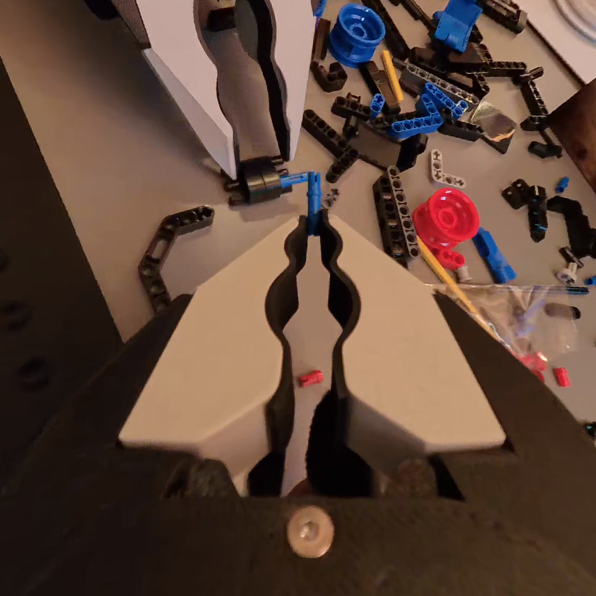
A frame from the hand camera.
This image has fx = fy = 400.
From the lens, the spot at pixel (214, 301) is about 9.3 cm away.
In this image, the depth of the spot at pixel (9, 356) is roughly 13.6 cm.
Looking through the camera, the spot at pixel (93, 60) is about 18.9 cm away.
